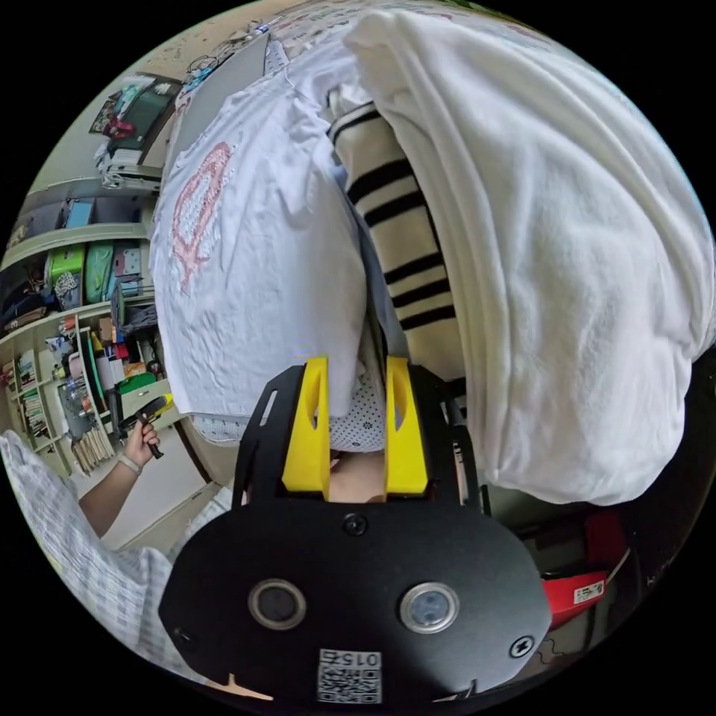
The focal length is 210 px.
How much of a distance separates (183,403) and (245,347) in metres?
0.391

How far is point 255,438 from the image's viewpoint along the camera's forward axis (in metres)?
0.073

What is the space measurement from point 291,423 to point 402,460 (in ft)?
0.145

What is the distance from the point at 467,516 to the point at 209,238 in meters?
0.461

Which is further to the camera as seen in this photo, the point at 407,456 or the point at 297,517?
the point at 407,456

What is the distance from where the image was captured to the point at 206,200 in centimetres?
26.4

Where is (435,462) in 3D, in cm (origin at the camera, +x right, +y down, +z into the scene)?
(2.7, 3.3, 6.6)

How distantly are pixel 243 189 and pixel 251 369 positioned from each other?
28.1 centimetres

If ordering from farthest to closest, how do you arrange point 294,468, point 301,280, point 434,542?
point 301,280 → point 294,468 → point 434,542

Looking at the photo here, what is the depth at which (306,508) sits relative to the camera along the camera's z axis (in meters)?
0.048

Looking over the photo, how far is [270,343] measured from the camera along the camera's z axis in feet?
0.856

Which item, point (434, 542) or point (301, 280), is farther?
point (301, 280)

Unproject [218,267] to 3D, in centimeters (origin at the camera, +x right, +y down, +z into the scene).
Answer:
(-22.9, -16.0, 28.0)

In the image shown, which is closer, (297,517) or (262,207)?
(297,517)

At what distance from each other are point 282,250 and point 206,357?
268mm

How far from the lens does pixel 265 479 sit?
0.198ft

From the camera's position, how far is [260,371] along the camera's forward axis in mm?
280

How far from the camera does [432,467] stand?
6.4 cm

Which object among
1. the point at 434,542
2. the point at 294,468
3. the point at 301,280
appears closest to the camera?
the point at 434,542

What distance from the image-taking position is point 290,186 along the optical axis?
195mm

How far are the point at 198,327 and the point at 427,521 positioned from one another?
464 mm

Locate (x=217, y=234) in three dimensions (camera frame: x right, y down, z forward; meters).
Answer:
(-0.238, -0.219, 0.268)

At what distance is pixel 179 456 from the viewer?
1.921 meters
